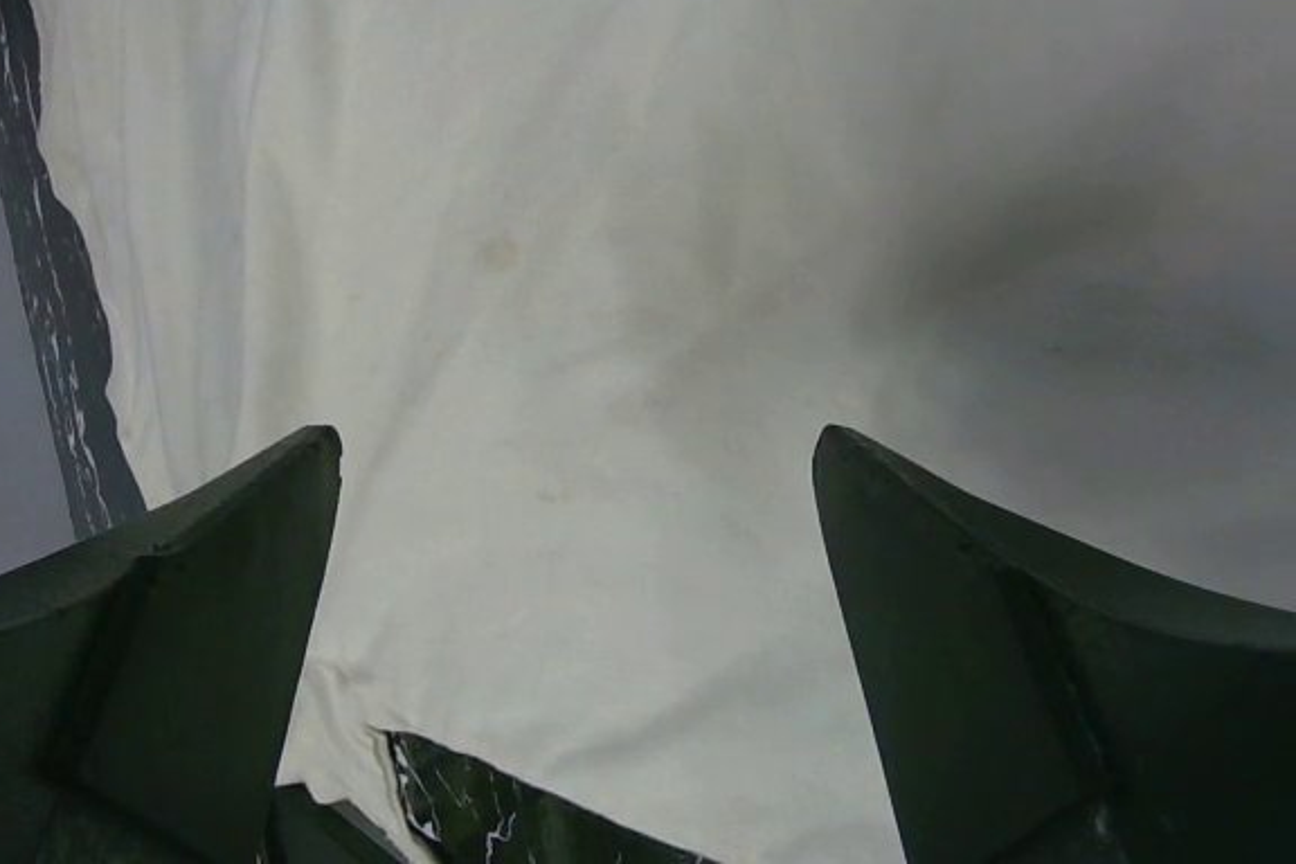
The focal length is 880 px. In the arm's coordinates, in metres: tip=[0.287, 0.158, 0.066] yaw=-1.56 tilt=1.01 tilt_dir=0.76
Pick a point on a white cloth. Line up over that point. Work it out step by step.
White cloth: pixel (579, 145)
Where the gripper would land: (762, 391)
Gap right in the picture ≈ -0.050 m
Gap up in the picture ≈ 0.051 m
Picture right, in the arm's axes = (cos(yaw), sin(yaw)) = (cos(-1.56), sin(-1.56)) = (0.011, -1.000)
Picture up, in the arm's axes = (-sin(yaw), cos(yaw)) = (1.000, 0.011)
Move = gap right × picture right + gap up × picture up = -0.050 × (0.011, -1.000) + 0.051 × (1.000, 0.011) = (0.050, 0.051) m
New position = tip + move = (0.287, 0.158) + (0.050, 0.051) = (0.337, 0.209) m
Distance to move = √(0.050² + 0.051²) = 0.071 m
Lined up before the move (within 0.02 m)? 0.071 ≥ 0.02, so no
